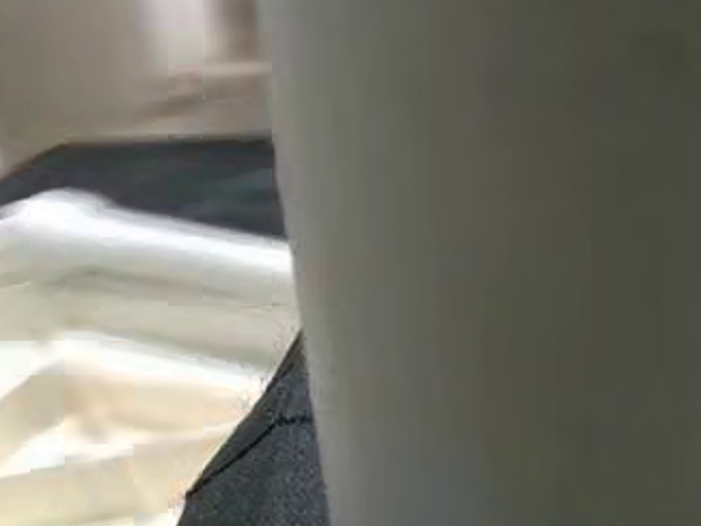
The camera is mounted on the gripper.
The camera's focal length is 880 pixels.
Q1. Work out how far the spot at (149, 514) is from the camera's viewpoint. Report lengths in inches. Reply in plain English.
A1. Along the camera's viewing axis, the spot at (149, 514) is 13.7 inches out.

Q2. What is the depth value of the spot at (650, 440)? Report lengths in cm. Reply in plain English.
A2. Relative to the camera, the spot at (650, 440) sits at a depth of 5.1 centimetres.

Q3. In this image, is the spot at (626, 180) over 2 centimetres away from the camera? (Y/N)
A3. Y.

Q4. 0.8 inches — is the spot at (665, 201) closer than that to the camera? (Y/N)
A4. N.

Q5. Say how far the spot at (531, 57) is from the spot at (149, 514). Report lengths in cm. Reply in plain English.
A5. The distance from the spot at (531, 57) to the spot at (149, 514) is 33.2 centimetres.

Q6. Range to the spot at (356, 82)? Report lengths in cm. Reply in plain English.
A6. The spot at (356, 82) is at a depth of 4.8 centimetres.

